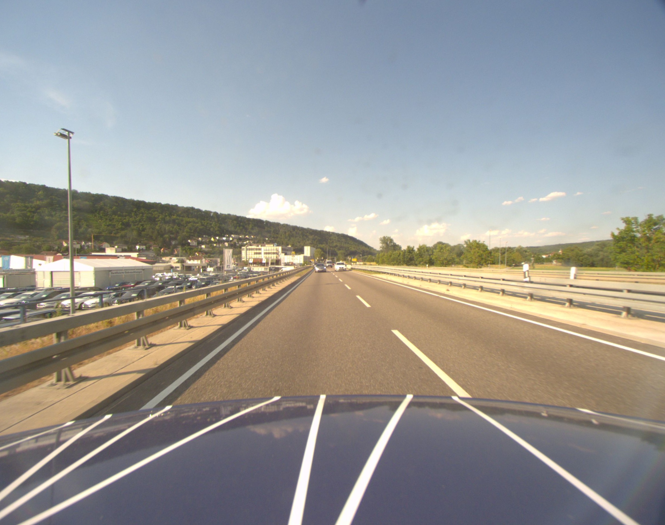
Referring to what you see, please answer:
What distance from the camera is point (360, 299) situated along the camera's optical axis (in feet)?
34.0

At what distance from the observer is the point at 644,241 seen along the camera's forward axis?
27599 millimetres

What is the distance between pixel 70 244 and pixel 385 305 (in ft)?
47.2

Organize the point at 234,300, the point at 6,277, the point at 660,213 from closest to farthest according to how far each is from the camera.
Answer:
the point at 234,300 < the point at 660,213 < the point at 6,277

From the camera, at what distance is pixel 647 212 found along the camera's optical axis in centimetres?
2780

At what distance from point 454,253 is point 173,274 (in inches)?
3253

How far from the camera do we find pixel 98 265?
3954 centimetres

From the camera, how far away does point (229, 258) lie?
159ft

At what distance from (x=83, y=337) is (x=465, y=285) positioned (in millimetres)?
13574

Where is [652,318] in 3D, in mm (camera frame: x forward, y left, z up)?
(6205, -7398, -1298)

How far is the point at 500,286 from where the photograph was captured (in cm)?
976

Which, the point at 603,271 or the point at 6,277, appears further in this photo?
the point at 6,277

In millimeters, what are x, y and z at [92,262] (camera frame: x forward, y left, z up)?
(40276, 38999, 12)

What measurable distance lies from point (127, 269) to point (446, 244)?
244 feet

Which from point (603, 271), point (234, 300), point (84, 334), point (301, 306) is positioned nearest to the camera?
point (84, 334)

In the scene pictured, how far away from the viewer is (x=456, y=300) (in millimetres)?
9610

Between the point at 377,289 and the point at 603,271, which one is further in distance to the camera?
the point at 603,271

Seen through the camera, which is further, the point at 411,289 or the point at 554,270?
the point at 554,270

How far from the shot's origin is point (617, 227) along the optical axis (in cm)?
2918

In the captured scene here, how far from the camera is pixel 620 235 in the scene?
2897cm

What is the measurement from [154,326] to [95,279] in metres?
47.7

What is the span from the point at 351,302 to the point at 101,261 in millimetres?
51775

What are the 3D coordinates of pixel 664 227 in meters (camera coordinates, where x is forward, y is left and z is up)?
(27.06, -33.27, 3.47)
